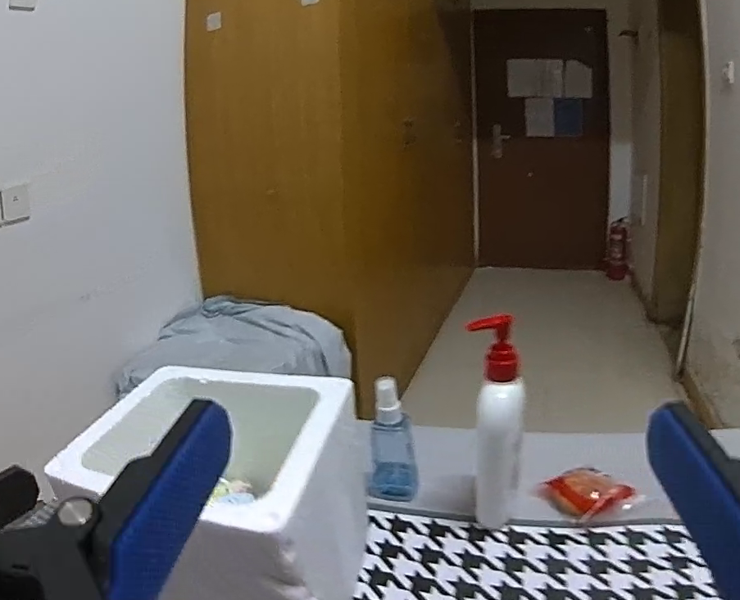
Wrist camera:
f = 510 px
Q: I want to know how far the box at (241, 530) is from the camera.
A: ~23.6 centimeters
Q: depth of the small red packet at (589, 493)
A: ~40.8 centimeters
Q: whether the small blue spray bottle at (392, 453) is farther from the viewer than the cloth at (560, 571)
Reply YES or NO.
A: YES
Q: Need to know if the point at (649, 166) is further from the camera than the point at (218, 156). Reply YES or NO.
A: YES
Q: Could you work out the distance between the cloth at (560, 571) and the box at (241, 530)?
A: ~27.1 centimeters
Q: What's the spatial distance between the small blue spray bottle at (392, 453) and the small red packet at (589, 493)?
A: ~18.9 centimeters
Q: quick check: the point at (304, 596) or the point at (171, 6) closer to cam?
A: the point at (304, 596)
